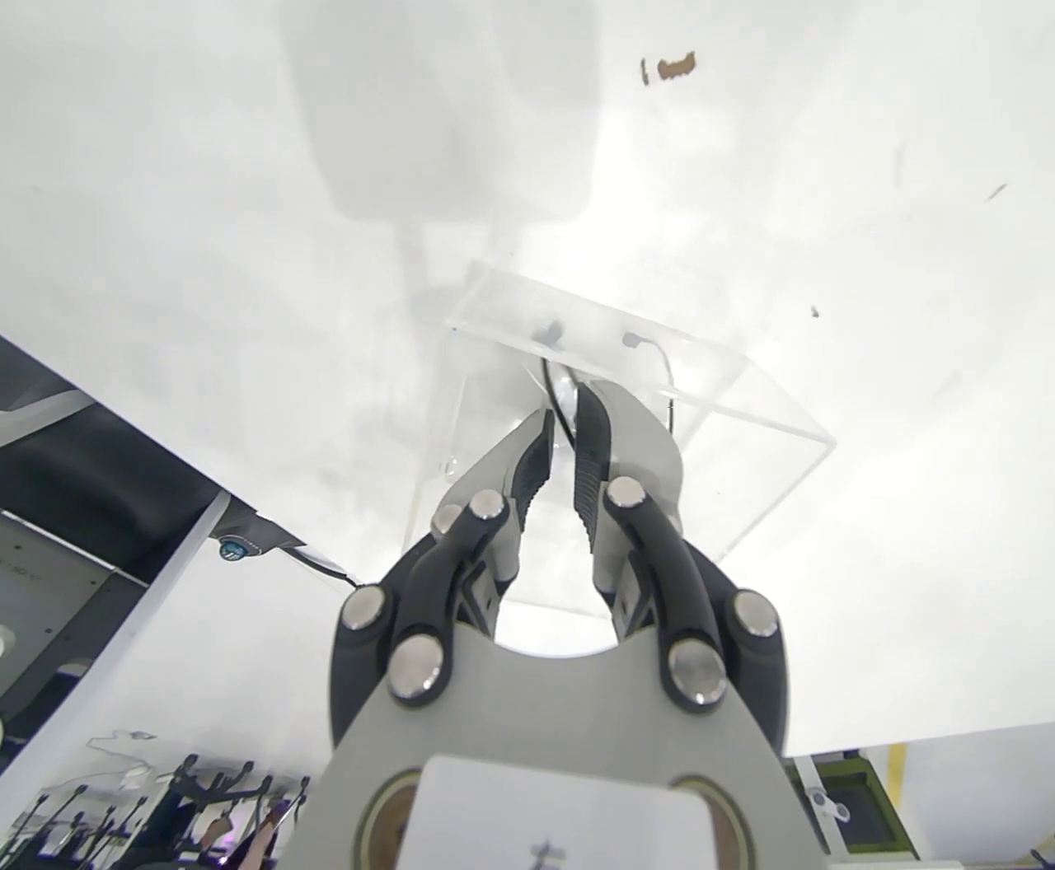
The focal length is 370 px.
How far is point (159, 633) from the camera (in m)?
1.457
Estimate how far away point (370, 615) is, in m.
0.069
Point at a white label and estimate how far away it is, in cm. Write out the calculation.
Position in the image: (478, 814)
Edge pixels: (411, 812), (709, 812)
Apparent span = 709 - 411 = 298 px
Physical span ≈ 3.6 cm
Depth = focal length · physical span / apparent span = 370 · 3.6 / 298 = 4.5 cm
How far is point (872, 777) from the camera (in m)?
1.853
